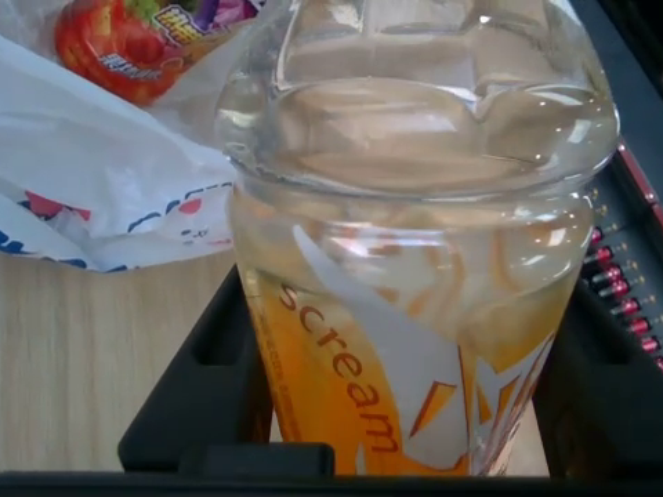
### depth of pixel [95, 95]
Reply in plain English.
6.3 inches, roughly.

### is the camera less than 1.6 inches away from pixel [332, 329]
Nope.

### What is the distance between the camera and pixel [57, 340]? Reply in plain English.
I'd say 7.2 inches.

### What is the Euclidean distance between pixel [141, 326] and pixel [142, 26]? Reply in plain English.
Looks like 5.9 inches.

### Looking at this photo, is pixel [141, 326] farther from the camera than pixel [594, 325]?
Yep.

